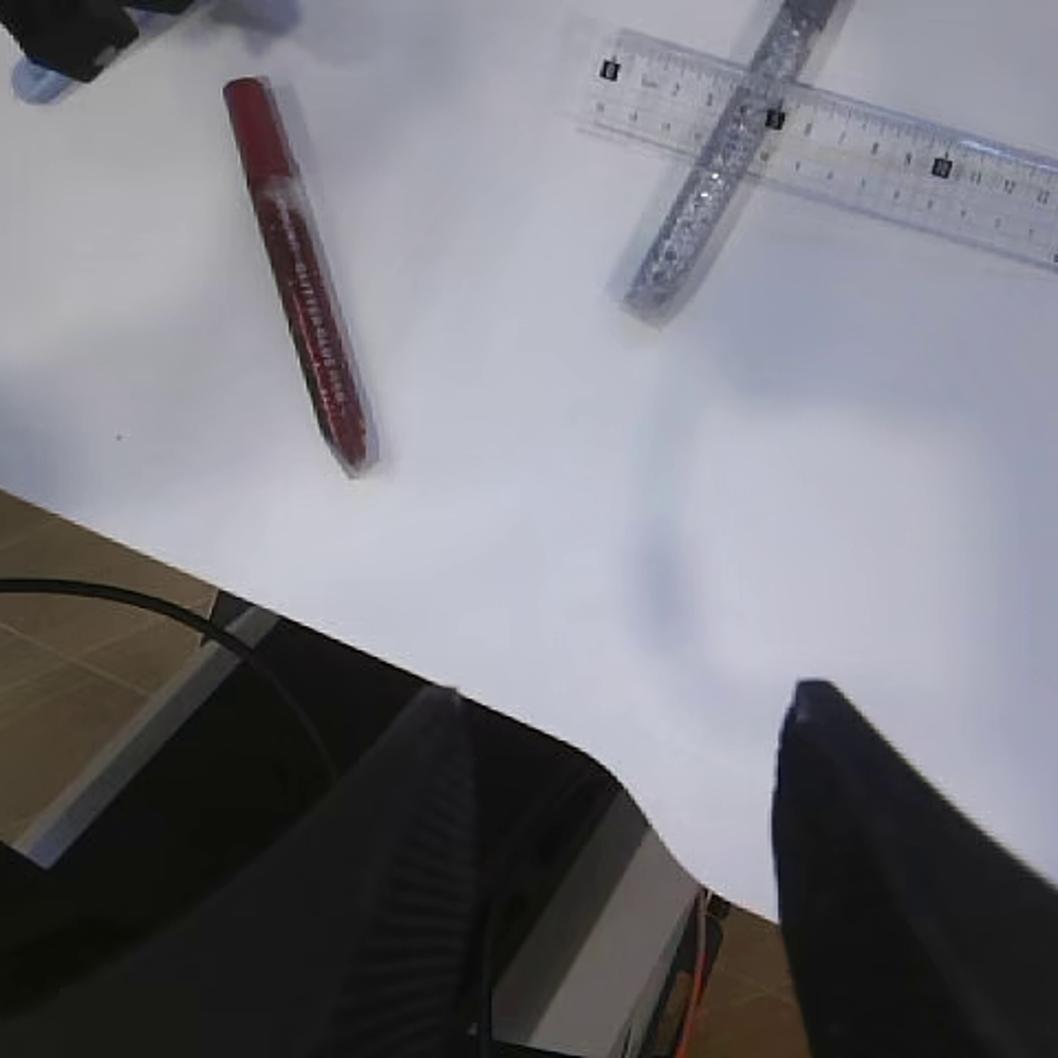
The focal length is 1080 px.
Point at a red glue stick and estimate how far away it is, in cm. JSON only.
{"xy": [296, 278], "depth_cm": 34.5}
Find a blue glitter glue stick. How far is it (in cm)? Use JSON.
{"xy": [724, 168], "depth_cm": 32.6}
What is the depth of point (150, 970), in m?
0.068
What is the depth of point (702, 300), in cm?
33.7
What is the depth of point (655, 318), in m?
0.339
